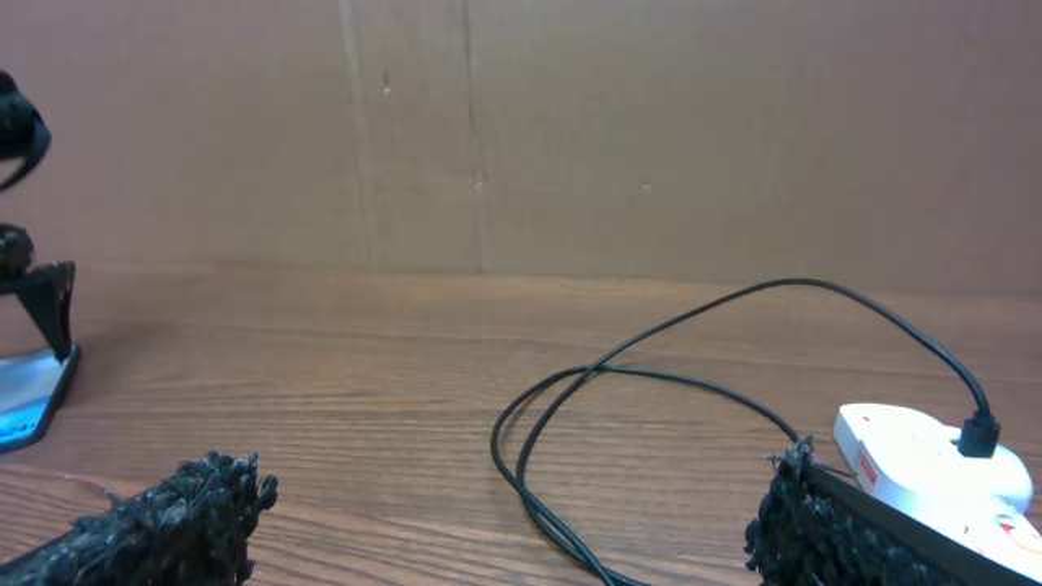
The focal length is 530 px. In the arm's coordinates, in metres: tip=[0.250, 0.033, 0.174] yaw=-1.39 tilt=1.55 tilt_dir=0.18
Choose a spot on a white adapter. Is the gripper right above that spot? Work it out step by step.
White adapter: at (961, 494)
Spot straight below the gripper: below the image
Gap right in the image: about 0.210 m
Gap up in the image: about 0.115 m
Image right, in the arm's axes = (cos(yaw), sin(yaw)) = (cos(-1.39), sin(-1.39)) = (0.180, -0.984)
Image up, in the arm's axes = (-sin(yaw), cos(yaw)) = (0.984, 0.180)
Move = gap right * image right + gap up * image up = 0.210 * (0.180, -0.984) + 0.115 * (0.984, 0.180) = (0.151, -0.186) m
Goal = tip + move = (0.250, 0.033) + (0.151, -0.186) = (0.401, -0.153) m
Length of the move = sqrt(0.151^2 + (-0.186)^2) = 0.240 m
Lined up (within 0.02 m)? 0.240 >= 0.02, so no
